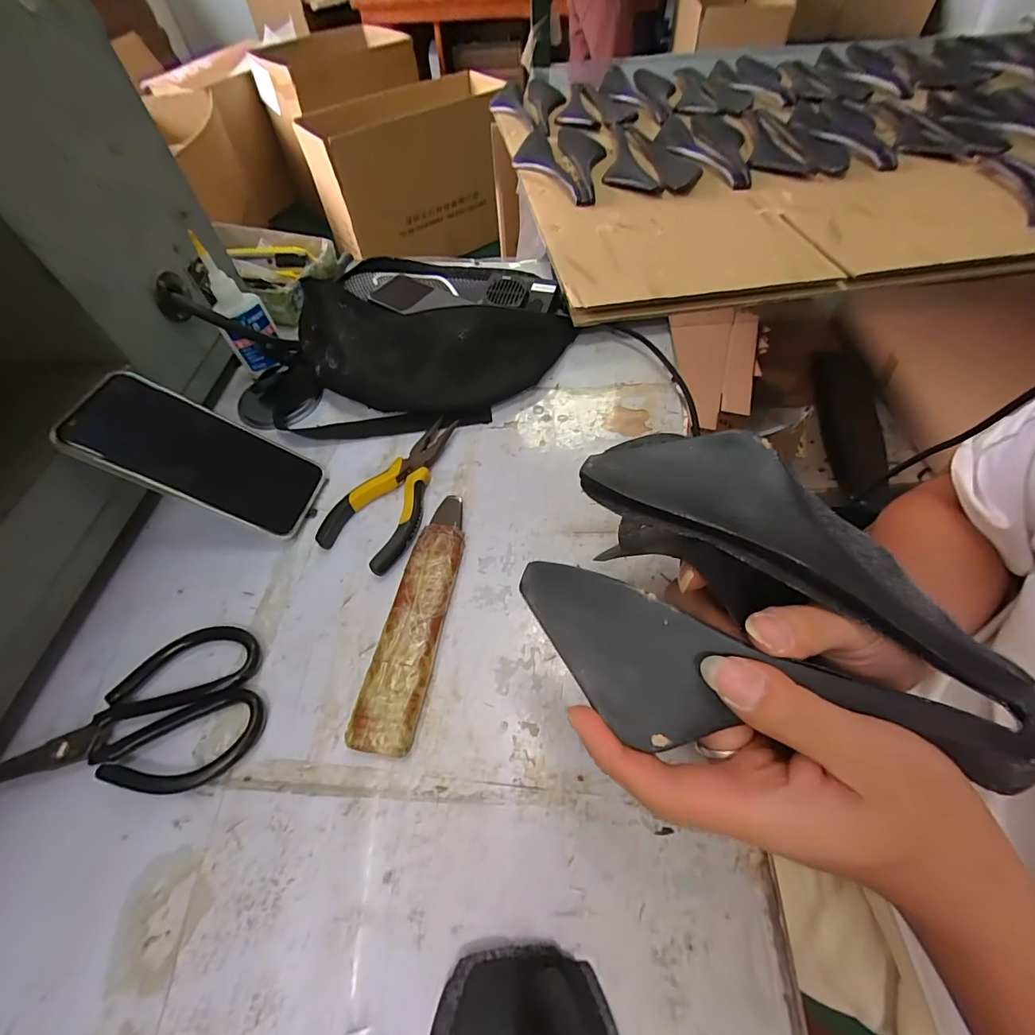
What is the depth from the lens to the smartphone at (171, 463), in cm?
35.5
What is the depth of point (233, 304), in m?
0.419
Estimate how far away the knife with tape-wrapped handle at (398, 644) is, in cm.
32.8
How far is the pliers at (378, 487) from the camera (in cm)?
38.9
